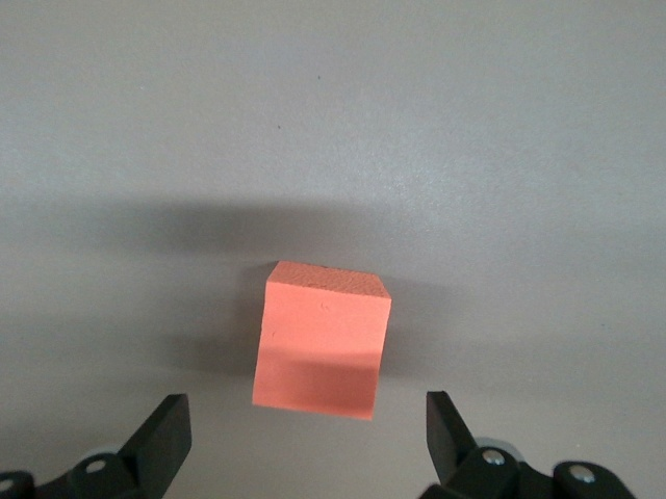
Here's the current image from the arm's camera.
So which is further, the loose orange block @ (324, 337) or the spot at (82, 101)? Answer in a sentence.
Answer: Of the loose orange block @ (324, 337) and the spot at (82, 101), the one sitting further away is the spot at (82, 101).
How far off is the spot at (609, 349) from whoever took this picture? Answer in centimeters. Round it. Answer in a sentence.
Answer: From the viewpoint of this photo, the spot at (609, 349) is 25 centimeters away.
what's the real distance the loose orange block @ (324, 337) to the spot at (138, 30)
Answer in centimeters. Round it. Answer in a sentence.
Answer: The straight-line distance between the loose orange block @ (324, 337) and the spot at (138, 30) is 20 centimeters.
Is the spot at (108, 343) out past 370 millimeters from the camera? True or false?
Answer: false
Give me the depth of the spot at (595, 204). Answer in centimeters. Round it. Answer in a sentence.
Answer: From the viewpoint of this photo, the spot at (595, 204) is 24 centimeters away.
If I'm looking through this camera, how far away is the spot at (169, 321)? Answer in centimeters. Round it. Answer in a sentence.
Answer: Looking through the camera, the spot at (169, 321) is about 24 centimeters away.
